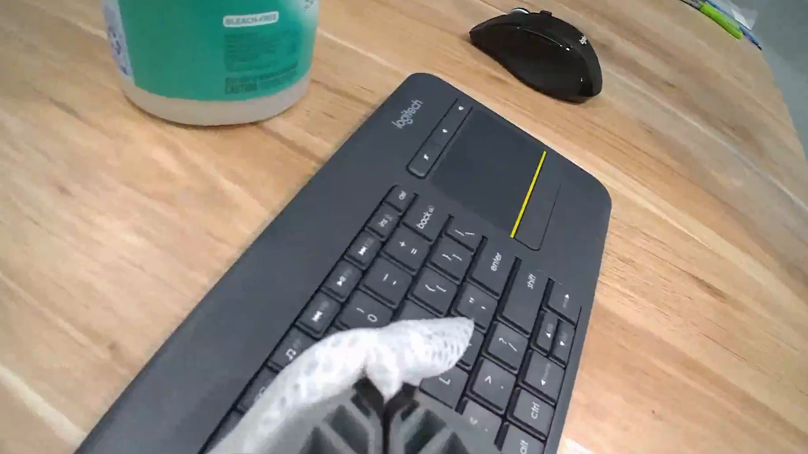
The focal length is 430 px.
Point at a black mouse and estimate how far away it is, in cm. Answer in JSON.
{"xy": [540, 46], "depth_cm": 28.6}
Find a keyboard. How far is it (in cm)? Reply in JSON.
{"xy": [427, 251], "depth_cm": 17.8}
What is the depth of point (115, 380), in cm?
13.9
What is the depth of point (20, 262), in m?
0.15
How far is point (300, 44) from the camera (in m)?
0.20
